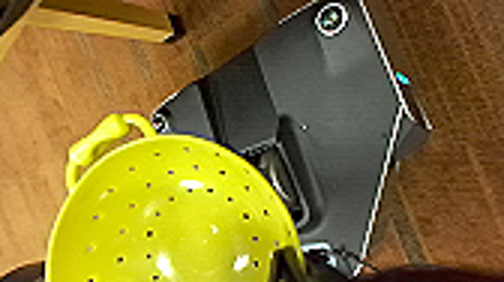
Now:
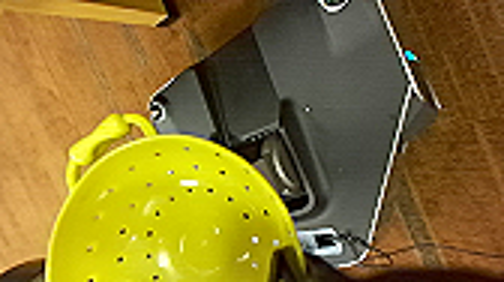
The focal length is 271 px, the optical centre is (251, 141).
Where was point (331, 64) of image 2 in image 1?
[327, 84]
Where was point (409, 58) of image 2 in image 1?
[400, 80]
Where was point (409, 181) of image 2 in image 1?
[403, 199]
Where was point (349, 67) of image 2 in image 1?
[344, 88]
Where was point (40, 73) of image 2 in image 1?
[46, 83]
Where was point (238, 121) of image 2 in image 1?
[237, 136]
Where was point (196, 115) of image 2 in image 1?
[197, 126]
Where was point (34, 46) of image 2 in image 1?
[43, 58]
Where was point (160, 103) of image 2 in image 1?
[163, 115]
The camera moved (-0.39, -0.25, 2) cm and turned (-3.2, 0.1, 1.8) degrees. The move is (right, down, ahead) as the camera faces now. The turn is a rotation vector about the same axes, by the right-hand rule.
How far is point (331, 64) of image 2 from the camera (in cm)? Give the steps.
Same point in image 1: (327, 84)
Lens distortion: small
With the camera's turn undone = (327, 84) rotated by (3.2, -0.1, -1.8) degrees = (325, 66)
Parallax in x = 325 - 331 = -6 px, too small to triangulate
Depth: about 48.5 cm
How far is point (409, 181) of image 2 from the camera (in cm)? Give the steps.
Same point in image 1: (403, 199)
Lens distortion: small
With the camera's turn undone = (403, 199) rotated by (3.2, -0.1, -1.8) degrees = (402, 179)
Parallax in x = 402 - 409 = -7 px, too small to triangulate
Depth: about 72.9 cm
